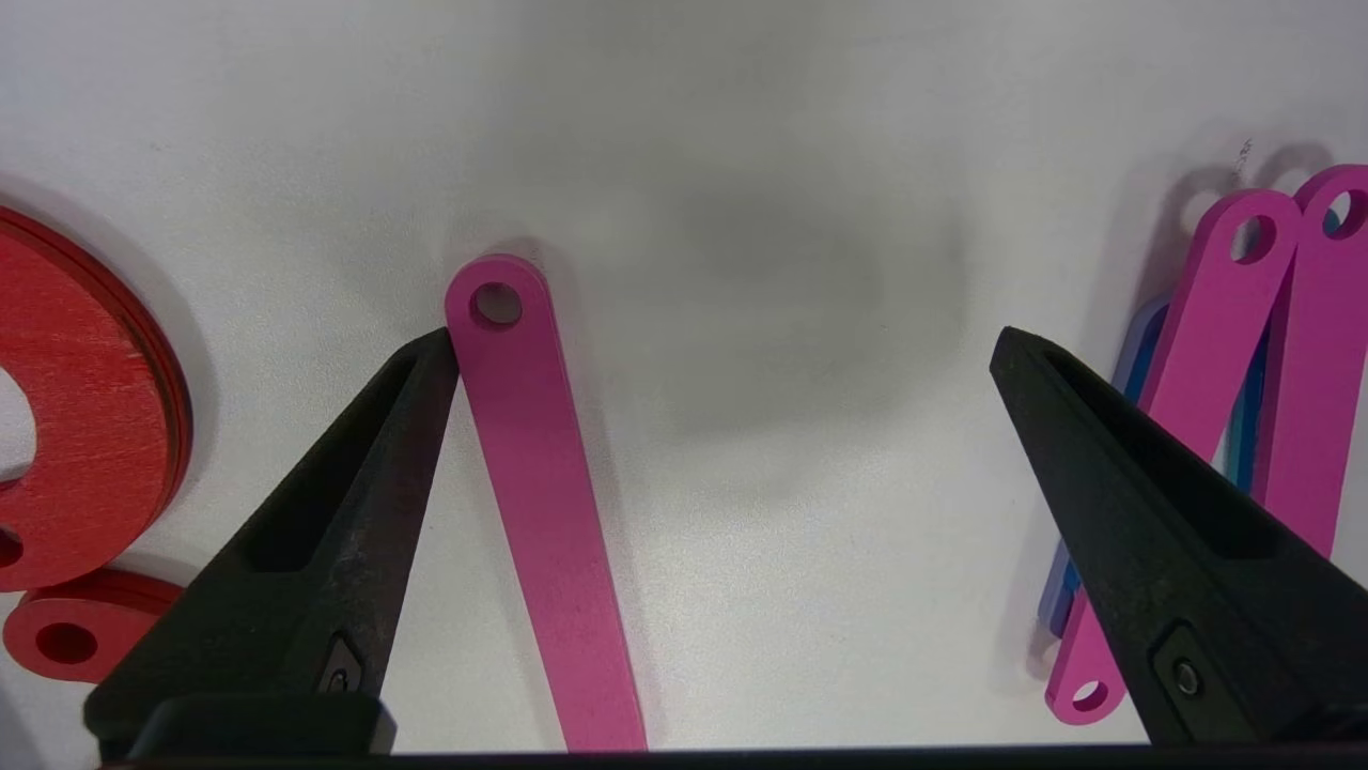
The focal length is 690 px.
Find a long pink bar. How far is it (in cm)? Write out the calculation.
Pixel: (510, 359)
Edge pixels: (503, 516), (594, 496)
Apparent size = √((594 - 503)² + (516 - 496)²) = 93 px
Physical size ≈ 1.8 cm
Depth = focal length · physical size / apparent size = 690 · 1.8 / 93 = 13.4 cm
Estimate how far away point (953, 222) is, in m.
0.134
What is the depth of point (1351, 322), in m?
0.141
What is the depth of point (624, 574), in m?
0.150
